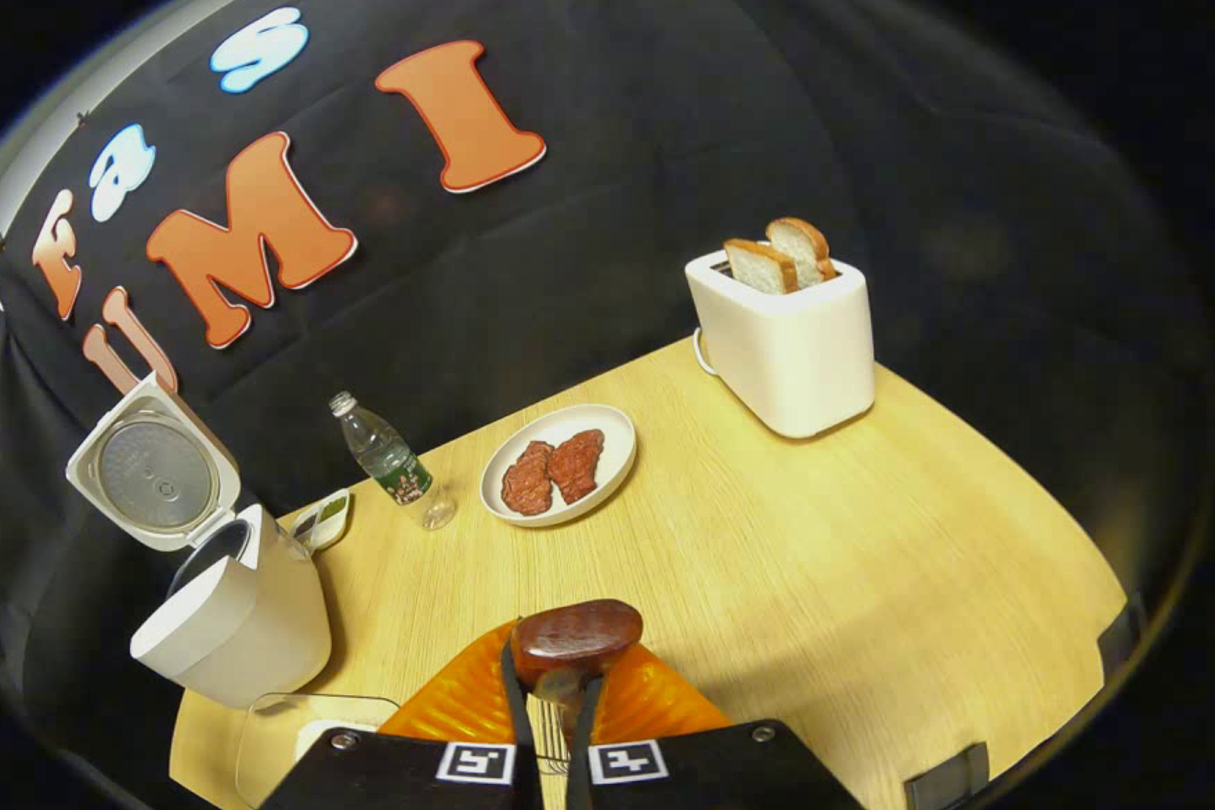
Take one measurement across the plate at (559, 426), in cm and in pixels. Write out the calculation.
True size ~ 19.6 cm
Opposite edges: (484, 504), (633, 430)
Apparent size = sqrt((633 - 484)**2 + (504 - 430)**2) = 166 px
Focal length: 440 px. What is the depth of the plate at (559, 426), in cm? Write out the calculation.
Distance = focal length * true size / apparent size = 440 * 19.6 / 166 = 52.0 cm
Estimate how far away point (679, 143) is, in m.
0.510
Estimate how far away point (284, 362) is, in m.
0.661
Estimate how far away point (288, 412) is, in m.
0.717
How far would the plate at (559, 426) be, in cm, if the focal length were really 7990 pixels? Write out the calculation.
Distance = focal length * true size / apparent size = 7990 * 19.6 / 166 = 943.4 cm
